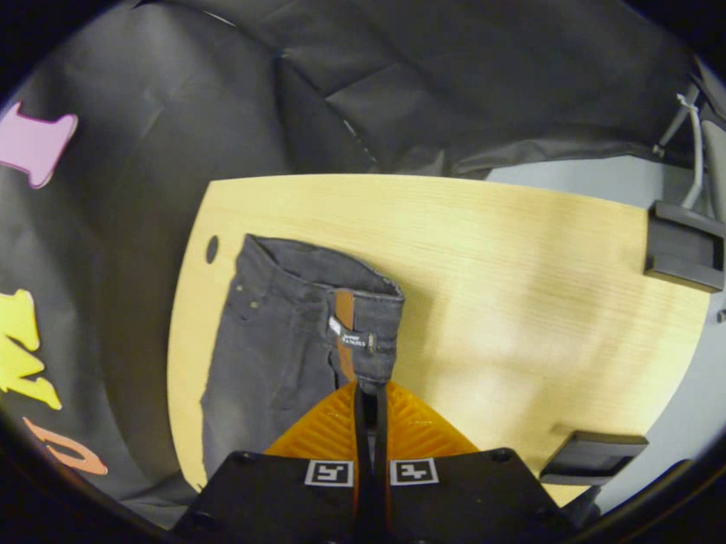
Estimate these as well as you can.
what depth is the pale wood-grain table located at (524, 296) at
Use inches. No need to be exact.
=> 7in
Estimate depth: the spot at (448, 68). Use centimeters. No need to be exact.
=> 45cm
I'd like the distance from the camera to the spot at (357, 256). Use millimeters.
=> 259mm
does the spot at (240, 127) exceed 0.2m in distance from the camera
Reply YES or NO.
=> YES
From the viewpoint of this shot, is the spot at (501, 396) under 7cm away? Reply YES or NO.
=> NO
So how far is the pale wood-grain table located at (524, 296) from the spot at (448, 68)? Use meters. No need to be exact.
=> 0.63m
